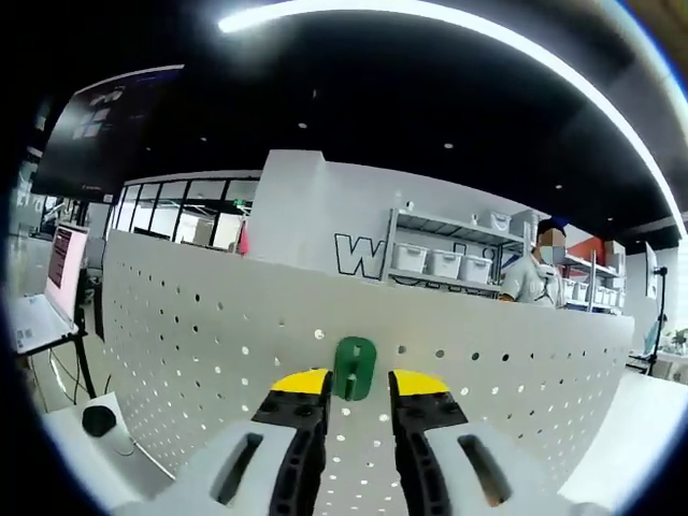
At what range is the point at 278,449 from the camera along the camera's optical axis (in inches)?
1.79

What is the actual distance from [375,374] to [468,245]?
2800 mm

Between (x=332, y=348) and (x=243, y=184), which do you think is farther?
(x=243, y=184)

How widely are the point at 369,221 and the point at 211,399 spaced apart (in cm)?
257.2

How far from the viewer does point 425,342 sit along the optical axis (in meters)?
0.13

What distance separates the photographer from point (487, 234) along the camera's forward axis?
2.17 m

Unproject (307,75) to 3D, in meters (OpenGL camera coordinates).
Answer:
(-0.493, 1.870, -1.641)

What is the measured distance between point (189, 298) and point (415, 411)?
6.88 inches

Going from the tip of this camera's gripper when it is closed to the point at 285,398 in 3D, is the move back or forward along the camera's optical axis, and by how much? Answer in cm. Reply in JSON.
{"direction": "back", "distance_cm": 5.2}

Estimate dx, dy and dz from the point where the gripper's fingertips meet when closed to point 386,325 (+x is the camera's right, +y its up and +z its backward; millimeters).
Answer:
(6, 19, -4)

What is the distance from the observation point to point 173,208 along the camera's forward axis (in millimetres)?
3334

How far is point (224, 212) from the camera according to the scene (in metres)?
3.28

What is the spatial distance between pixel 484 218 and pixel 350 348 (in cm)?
297.5

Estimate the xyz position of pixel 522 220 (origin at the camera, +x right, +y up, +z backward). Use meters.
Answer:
(1.927, 0.501, -2.106)

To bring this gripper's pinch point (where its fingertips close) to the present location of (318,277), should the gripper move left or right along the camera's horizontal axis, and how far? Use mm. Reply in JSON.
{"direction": "left", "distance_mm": 35}

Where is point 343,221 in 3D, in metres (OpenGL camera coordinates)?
(-0.165, 0.491, -2.629)

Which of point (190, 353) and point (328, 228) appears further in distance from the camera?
point (328, 228)

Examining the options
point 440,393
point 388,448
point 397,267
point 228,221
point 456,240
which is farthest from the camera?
point 228,221

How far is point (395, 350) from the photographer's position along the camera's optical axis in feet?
0.42

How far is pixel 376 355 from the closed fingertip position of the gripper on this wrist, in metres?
0.002

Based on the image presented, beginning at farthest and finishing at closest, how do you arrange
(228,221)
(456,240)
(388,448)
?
(228,221)
(456,240)
(388,448)

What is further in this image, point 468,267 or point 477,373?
point 468,267

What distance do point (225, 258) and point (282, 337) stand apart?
69 mm

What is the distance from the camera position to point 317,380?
9.1 cm

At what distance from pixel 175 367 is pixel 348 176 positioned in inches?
110.75

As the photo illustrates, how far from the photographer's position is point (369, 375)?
127mm

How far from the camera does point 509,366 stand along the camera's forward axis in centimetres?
12.2
